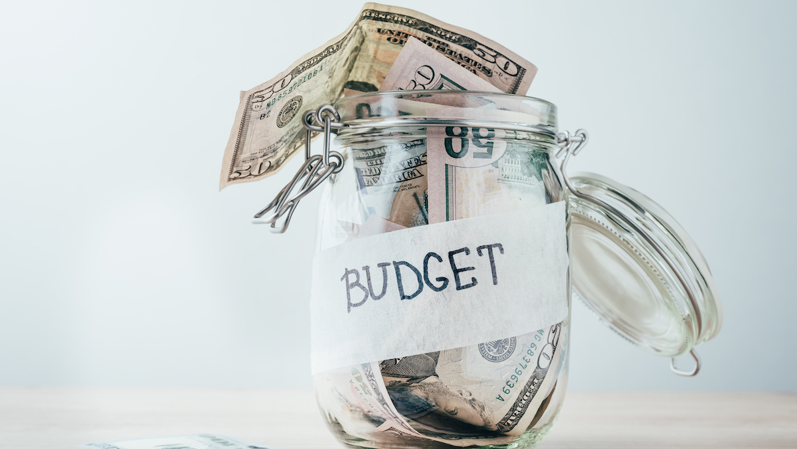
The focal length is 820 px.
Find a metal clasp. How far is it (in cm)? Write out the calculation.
Pixel: (307, 170)
Edges: (272, 231), (336, 111)
Apparent size = √((336 - 272)² + (231 - 111)²) = 136 px
Real size ≈ 6.0 cm
Depth = focal length · real size / apparent size = 820 · 6.0 / 136 = 36.2 cm
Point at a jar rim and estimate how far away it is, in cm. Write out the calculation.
Pixel: (434, 100)
Edges: (333, 104), (554, 112)
Apparent size = √((554 - 333)² + (112 - 104)²) = 221 px
Real size ≈ 9.4 cm
Depth = focal length · real size / apparent size = 820 · 9.4 / 221 = 34.9 cm
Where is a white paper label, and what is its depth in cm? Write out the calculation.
Pixel: (439, 286)
Edges: (310, 320), (566, 255)
Apparent size = √((566 - 310)² + (320 - 255)²) = 264 px
Real size ≈ 10.8 cm
Depth = focal length · real size / apparent size = 820 · 10.8 / 264 = 33.5 cm
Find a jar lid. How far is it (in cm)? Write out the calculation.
Pixel: (640, 269)
Edges: (563, 161), (699, 366)
Apparent size = √((699 - 563)² + (366 - 161)²) = 246 px
Real size ≈ 12.0 cm
Depth = focal length · real size / apparent size = 820 · 12.0 / 246 = 40.0 cm
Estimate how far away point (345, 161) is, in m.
0.37
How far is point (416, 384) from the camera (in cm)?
33.5
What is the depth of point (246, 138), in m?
0.36
